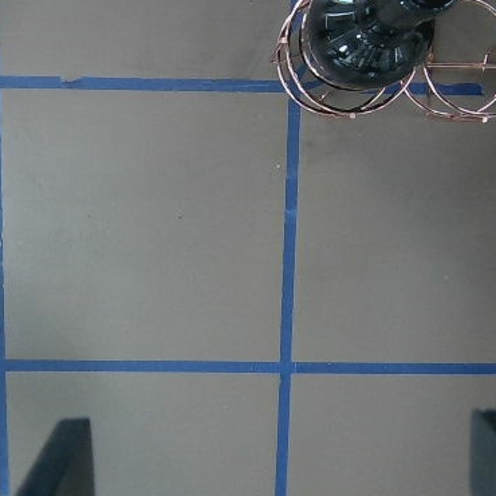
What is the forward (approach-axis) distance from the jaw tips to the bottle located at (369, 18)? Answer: About 171 millimetres
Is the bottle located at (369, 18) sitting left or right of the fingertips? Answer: Right
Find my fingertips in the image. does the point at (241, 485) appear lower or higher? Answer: Lower
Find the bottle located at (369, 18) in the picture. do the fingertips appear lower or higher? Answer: Lower
